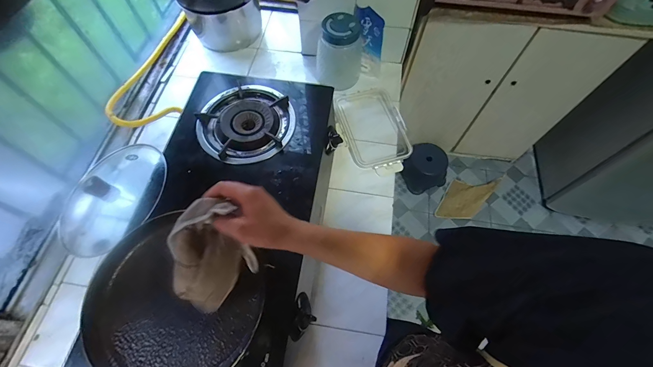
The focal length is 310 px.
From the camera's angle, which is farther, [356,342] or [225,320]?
[356,342]

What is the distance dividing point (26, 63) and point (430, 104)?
124.8 cm

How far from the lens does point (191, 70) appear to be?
0.895m

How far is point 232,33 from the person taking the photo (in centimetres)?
90.3

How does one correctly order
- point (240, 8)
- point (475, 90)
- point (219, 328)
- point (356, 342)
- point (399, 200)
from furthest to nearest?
point (399, 200)
point (475, 90)
point (240, 8)
point (356, 342)
point (219, 328)

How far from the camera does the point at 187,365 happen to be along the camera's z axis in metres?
0.473

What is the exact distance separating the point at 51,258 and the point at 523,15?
140.1 centimetres

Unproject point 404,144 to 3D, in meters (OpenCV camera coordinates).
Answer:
(0.199, -0.098, 0.773)

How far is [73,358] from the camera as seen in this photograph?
0.506 metres

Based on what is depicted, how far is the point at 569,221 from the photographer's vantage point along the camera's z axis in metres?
1.450

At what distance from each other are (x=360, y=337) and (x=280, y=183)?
1.132ft

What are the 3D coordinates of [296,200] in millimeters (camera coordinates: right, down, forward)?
(-63, 36, 634)

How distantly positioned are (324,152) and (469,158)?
3.535ft

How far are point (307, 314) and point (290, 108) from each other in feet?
1.493

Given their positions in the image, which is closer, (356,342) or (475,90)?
(356,342)

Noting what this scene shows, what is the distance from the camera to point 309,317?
0.553 metres

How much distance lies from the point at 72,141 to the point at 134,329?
19.04 inches

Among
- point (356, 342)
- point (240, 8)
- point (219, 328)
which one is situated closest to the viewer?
point (219, 328)

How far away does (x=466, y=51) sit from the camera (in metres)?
1.045

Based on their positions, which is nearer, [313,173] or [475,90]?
[313,173]

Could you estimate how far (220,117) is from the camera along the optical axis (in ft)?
2.378

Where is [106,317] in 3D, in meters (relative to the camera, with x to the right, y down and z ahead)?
(-0.357, 0.218, 0.496)

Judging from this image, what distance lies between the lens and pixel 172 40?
922 millimetres
